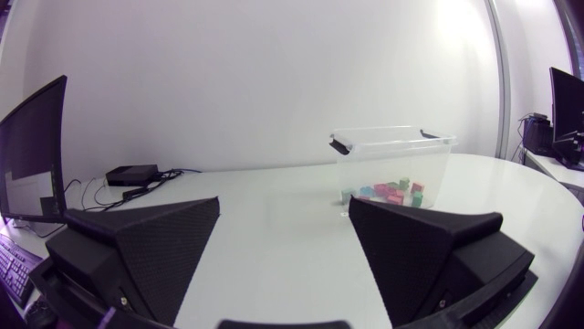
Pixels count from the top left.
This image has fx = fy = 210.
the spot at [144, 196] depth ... 0.580 metres.
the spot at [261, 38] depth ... 0.696 metres.
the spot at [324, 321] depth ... 0.191 metres.
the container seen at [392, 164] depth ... 0.355 metres.
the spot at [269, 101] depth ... 0.757 metres.
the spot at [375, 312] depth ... 0.189 metres.
